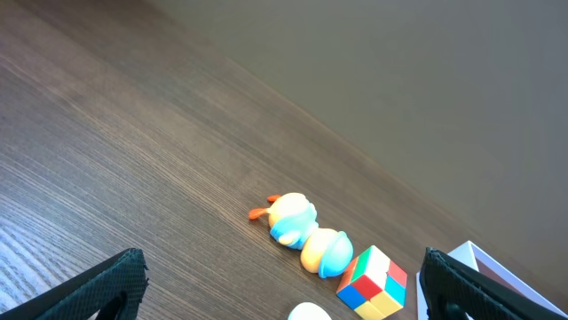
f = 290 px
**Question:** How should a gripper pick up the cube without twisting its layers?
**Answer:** Grip opposite faces gently and squarely.

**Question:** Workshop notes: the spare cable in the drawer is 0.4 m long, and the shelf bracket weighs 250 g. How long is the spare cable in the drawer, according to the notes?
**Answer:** 0.4 m

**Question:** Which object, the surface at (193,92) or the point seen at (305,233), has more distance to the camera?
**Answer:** the surface at (193,92)

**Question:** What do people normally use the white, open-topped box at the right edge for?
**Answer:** Holding or storing things.

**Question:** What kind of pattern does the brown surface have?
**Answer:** It has a streaky wood-grain pattern running along its length.

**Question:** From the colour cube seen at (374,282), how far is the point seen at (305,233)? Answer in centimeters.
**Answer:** around 8.4 centimeters

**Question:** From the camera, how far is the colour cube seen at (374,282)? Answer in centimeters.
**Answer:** around 28.6 centimeters

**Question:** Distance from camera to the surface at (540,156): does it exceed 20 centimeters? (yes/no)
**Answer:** yes

